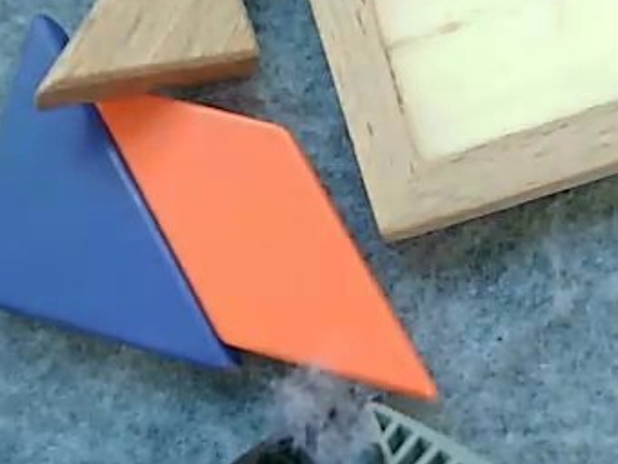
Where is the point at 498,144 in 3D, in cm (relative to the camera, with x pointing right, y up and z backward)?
(2.9, 1.3, -12.4)

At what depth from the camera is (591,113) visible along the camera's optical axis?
4.78 inches

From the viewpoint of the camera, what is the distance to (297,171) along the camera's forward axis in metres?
0.13

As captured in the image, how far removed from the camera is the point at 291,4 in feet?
0.47

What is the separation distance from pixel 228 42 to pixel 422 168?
0.04 metres

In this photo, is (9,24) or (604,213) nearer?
(604,213)

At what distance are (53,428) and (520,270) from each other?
3.24 inches

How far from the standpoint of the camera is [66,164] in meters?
0.14

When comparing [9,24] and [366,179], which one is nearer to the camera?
[366,179]

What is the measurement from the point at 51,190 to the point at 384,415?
0.06 m

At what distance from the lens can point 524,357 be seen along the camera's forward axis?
0.13 meters

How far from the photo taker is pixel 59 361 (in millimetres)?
144

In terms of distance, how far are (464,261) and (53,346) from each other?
0.07m

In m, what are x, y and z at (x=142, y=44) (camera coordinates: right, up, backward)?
(-0.025, 0.028, -0.130)

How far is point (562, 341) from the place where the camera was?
0.13 metres

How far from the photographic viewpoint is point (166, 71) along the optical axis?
0.431ft

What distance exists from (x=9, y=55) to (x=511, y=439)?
0.353 ft

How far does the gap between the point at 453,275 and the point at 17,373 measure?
2.98 inches

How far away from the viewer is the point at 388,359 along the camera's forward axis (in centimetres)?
12.2

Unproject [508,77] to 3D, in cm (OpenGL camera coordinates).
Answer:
(3.2, 2.5, -13.1)
